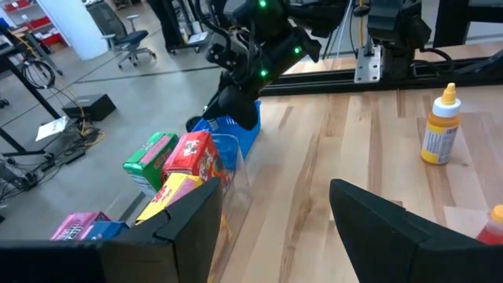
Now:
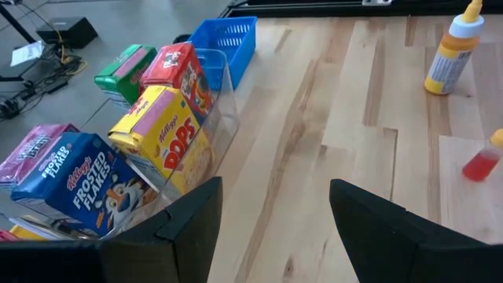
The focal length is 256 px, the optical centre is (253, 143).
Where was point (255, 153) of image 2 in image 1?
[266, 231]
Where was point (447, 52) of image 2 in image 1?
[435, 128]
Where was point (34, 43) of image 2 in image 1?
[59, 119]
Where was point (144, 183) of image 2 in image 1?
hidden
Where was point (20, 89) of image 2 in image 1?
[41, 161]
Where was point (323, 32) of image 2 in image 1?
[322, 107]
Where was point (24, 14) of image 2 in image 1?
[53, 94]
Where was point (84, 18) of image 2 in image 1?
[105, 95]
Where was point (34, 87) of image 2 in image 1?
[54, 159]
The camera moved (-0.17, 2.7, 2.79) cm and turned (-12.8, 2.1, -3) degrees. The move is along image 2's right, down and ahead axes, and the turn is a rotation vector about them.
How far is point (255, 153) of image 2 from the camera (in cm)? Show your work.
Match in image 1: (266, 231)
Lens distortion: small
Corrected for the turn = (266, 231) rotated by (12.8, -2.1, 3) degrees = (253, 171)
Shift in y = 171 - 153 = 18 px
Pixels from centre = 171 - 143 = 28 px
Depth = (focal length * move down - pixels from centre * move ahead) / shift = (256 * 2.7 - 28 * 2.79) / 18 = (691.2 - 78.12) / 18 = 613.08 / 18 = 34.1 cm
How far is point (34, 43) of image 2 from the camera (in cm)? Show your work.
Match in image 1: (59, 119)
Lens distortion: small
Corrected for the turn = (59, 119) rotated by (12.8, -2.1, 3) degrees = (36, 46)
Shift in y = 46 - 43 = 3 px, too small to triangulate
Depth by eye: about 272.3 cm
